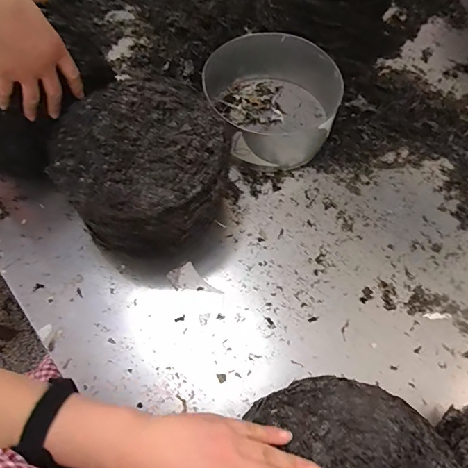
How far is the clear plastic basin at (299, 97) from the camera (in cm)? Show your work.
Endpoints: (202, 89), (344, 89)
Physical span ≈ 22.3 cm
Span in pixels = 344 - 202 = 142 px
Focal length ≈ 390 px
Depth = focal length · physical span / span in pixels = 390 · 22.3 / 142 = 61.2 cm
